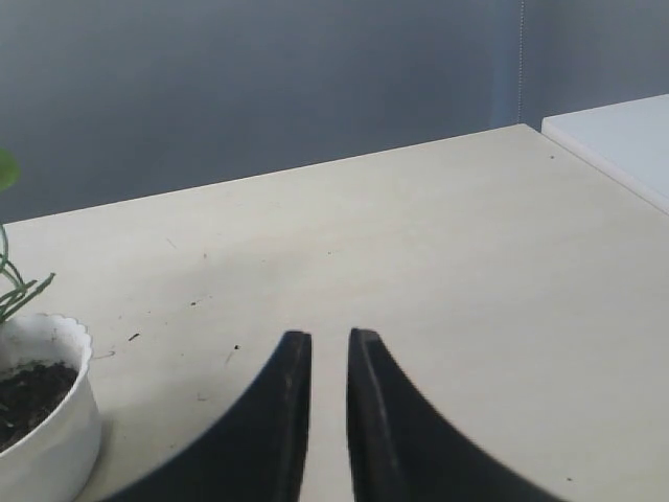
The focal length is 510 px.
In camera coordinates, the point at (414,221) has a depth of 537 mm.
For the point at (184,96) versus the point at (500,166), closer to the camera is the point at (500,166).
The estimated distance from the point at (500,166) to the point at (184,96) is 540 mm.
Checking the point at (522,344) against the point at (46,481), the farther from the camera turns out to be the point at (522,344).
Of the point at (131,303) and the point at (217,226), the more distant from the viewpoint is the point at (217,226).
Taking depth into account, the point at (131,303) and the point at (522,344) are 343 mm apart.
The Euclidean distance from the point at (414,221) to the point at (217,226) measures 221 mm.
